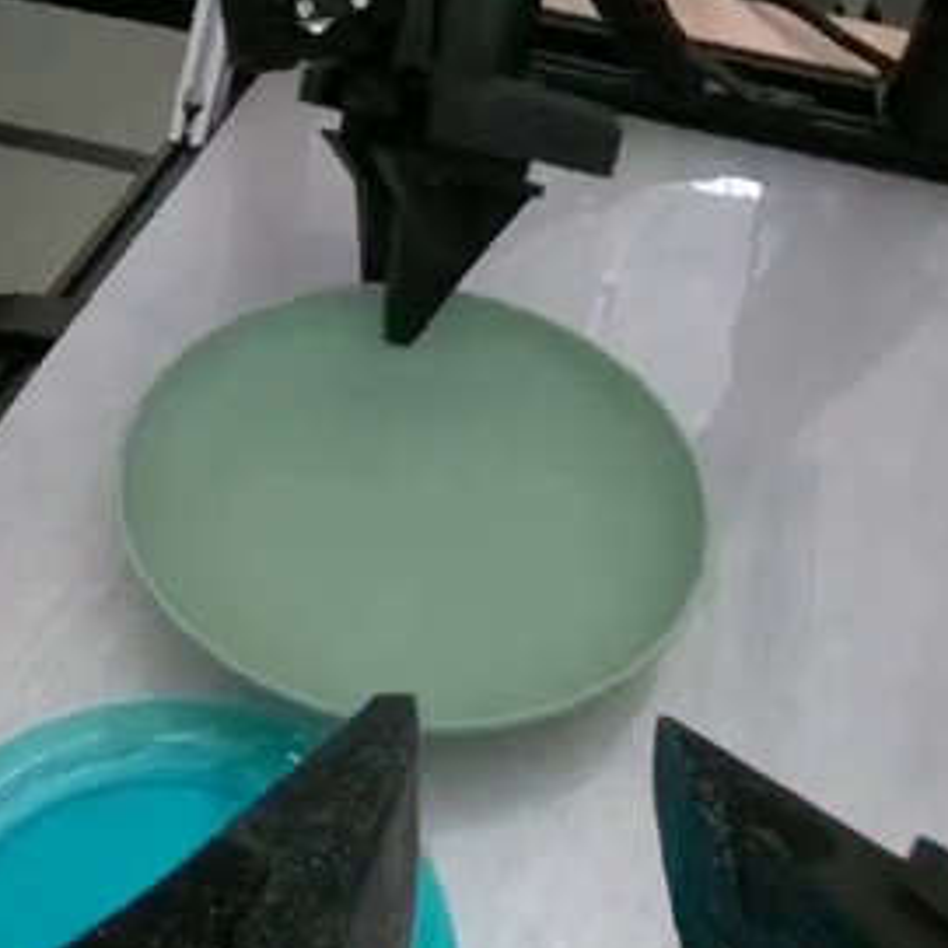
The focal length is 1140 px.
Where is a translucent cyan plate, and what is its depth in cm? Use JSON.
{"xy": [82, 809], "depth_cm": 31.5}
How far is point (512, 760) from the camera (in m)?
0.340
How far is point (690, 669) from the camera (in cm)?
36.6
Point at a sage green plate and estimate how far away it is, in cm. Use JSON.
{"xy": [418, 515], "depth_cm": 39.3}
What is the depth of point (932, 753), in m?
0.353
